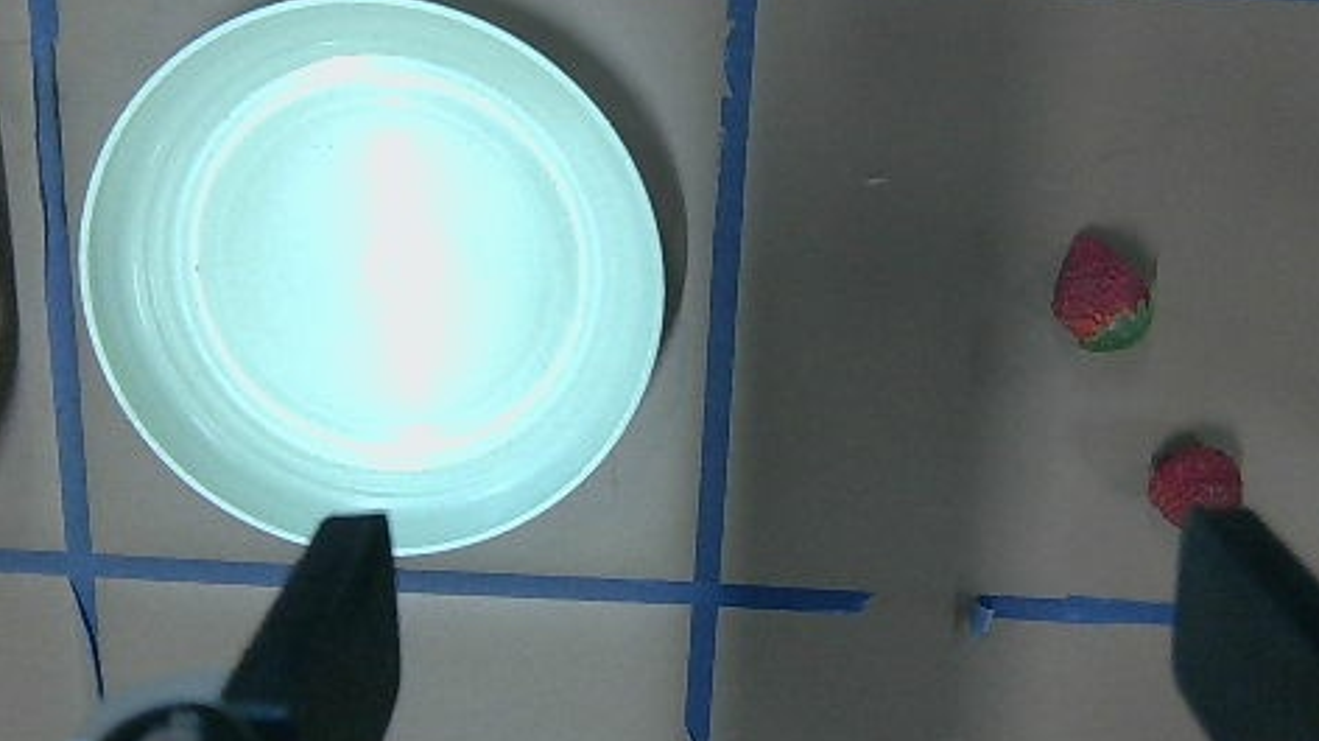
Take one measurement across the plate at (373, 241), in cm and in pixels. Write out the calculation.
Actual size: about 19.7 cm
Opposite edges: (83, 235), (660, 307)
Size in pixels = sqrt((660 - 83)^2 + (307 - 235)^2) = 581 px
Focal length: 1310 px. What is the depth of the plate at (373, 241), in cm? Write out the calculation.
Depth = focal length * actual size / size in pixels = 1310 * 19.7 / 581 = 44.4 cm
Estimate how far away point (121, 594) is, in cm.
49.9
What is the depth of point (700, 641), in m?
0.502
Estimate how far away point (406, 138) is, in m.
0.447
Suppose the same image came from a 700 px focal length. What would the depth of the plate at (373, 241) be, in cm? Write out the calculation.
Depth = focal length * actual size / size in pixels = 700 * 19.7 / 581 = 23.7 cm
